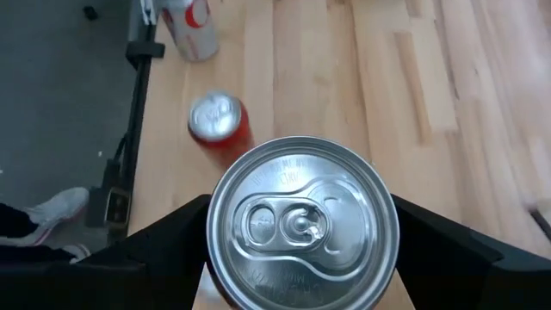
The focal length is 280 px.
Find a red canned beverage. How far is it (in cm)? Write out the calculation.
Location: (219, 127)
Edge pixels: (199, 144), (244, 107)
Size in pixels = √((244 - 199)² + (144 - 107)²) = 58 px
Physical size ≈ 5.9 cm
Depth = focal length × physical size / size in pixels = 280 × 5.9 / 58 = 28.5 cm
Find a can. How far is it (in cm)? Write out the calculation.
Location: (303, 229)
Edge pixels: (207, 223), (398, 223)
Size in pixels = 398 - 207 = 191 px
Physical size ≈ 5.4 cm
Depth = focal length × physical size / size in pixels = 280 × 5.4 / 191 = 7.9 cm
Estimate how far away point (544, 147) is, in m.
0.400
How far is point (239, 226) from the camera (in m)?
0.079
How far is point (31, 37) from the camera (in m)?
1.474
